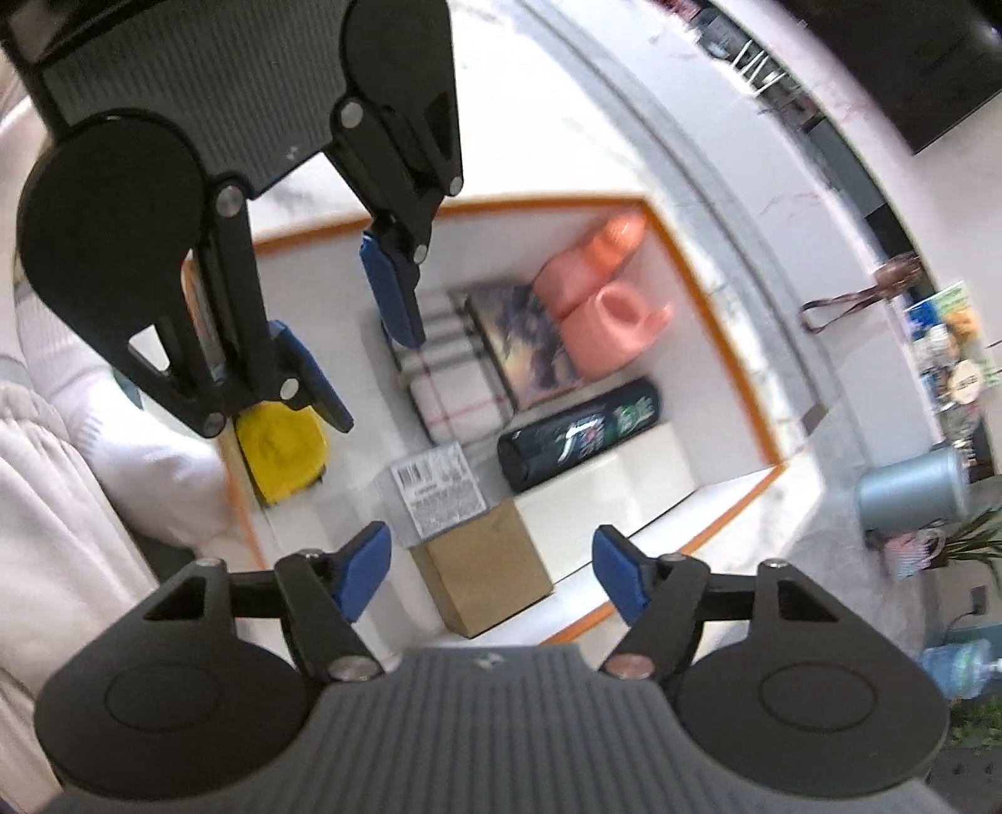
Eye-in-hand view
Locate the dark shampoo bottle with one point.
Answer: column 580, row 432
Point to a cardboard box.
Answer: column 483, row 573
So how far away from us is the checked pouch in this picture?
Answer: 30.9 centimetres
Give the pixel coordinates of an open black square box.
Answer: no open black square box in this image
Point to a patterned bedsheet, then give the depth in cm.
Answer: not in frame
